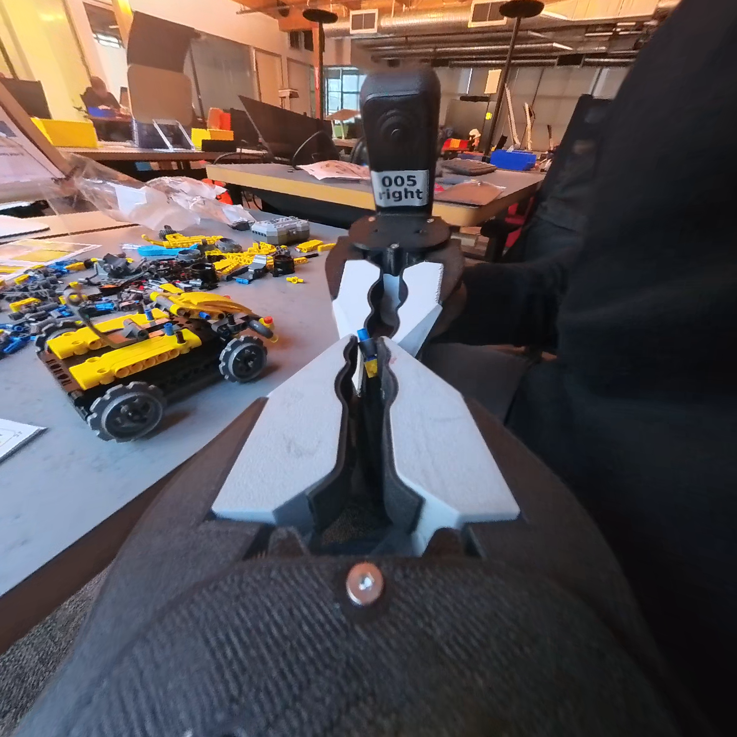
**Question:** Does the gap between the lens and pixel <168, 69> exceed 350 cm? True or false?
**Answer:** False

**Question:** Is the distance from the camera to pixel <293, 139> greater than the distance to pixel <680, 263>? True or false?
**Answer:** True

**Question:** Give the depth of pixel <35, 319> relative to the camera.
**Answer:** About 29.9 cm

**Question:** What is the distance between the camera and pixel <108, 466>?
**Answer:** About 18.5 cm

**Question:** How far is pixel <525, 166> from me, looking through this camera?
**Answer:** About 239.8 cm

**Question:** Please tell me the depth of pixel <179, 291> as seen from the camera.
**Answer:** About 36.6 cm

